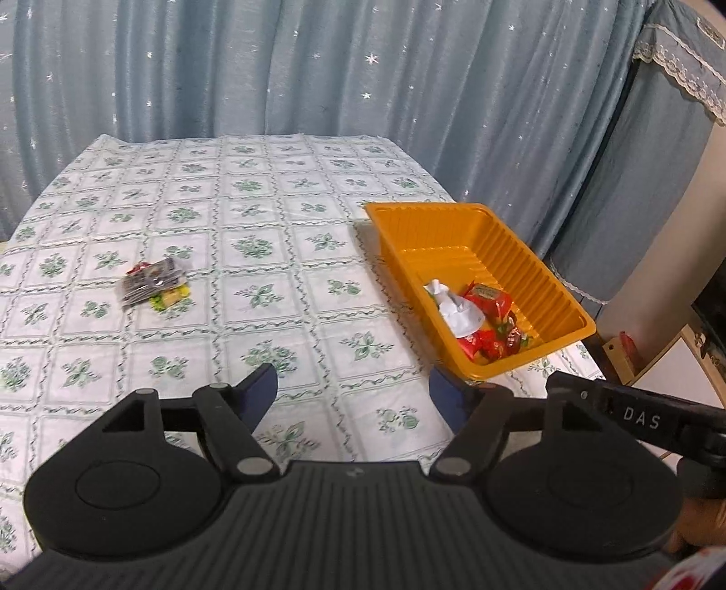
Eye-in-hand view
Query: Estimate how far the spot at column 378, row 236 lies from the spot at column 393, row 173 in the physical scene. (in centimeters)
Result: I get 24 centimeters.
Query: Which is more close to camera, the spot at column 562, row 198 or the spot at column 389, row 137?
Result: I'd say the spot at column 389, row 137.
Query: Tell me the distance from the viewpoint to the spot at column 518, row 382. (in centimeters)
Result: It's roughly 34 centimeters from the lens.
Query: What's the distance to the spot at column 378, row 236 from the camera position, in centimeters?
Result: It's 49 centimeters away.
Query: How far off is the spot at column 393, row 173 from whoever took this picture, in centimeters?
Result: Around 67 centimeters.
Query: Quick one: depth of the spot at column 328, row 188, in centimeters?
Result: Depth: 58 centimeters.
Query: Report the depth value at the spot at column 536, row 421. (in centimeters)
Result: Maybe 8 centimeters.
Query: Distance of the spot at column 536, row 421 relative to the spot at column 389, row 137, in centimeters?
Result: My estimate is 93 centimeters.
